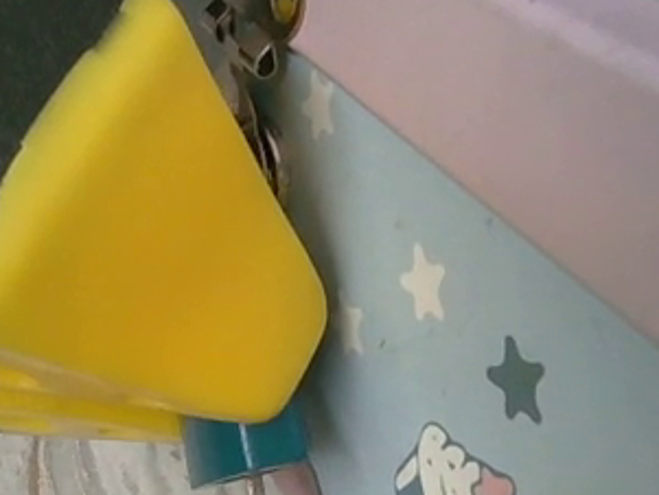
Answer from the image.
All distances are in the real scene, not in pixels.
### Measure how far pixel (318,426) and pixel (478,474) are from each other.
0.026 meters.

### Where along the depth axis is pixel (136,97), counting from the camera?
0.070 meters.

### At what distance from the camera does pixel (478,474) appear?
0.076 meters.

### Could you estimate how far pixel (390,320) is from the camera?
0.084 meters.

